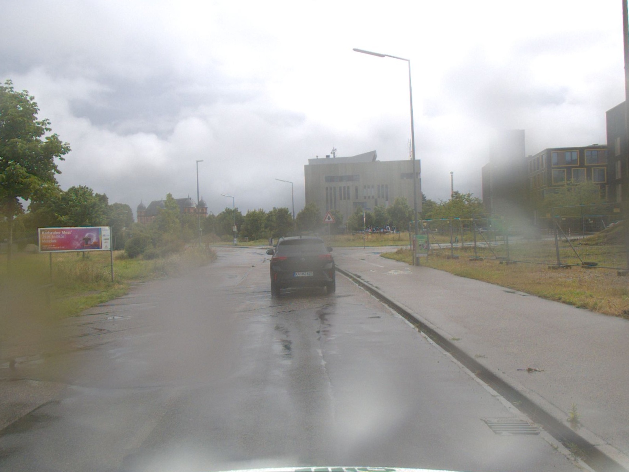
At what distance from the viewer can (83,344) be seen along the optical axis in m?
22.4

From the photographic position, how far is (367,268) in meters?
26.5

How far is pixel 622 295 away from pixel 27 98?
20.5 m

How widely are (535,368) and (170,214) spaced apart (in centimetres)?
5165

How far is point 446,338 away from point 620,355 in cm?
254

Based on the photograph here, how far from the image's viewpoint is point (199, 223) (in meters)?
55.8

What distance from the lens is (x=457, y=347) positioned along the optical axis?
854 cm

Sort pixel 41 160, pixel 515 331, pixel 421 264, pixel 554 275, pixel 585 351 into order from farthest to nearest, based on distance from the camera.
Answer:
pixel 421 264
pixel 41 160
pixel 554 275
pixel 515 331
pixel 585 351

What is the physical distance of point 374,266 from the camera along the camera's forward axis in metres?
27.7

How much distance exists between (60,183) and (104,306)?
9752 mm

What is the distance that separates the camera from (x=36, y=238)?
21.6 m

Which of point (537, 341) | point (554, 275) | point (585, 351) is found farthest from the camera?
point (554, 275)

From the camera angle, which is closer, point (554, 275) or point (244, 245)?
point (244, 245)

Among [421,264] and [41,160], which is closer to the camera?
[41,160]

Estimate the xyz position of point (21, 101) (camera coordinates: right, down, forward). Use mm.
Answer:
(-10646, -4651, 23003)

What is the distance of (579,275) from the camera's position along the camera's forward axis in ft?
58.8

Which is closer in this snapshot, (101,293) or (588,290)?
(588,290)

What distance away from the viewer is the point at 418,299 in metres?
14.0

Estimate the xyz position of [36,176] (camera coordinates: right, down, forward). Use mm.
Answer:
(-10078, -2047, 22954)

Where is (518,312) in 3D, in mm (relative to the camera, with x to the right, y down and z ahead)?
(3582, 1285, 11155)

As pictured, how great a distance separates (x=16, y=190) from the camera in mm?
21853

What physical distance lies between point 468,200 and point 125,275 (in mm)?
59284

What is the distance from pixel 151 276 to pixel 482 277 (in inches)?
565
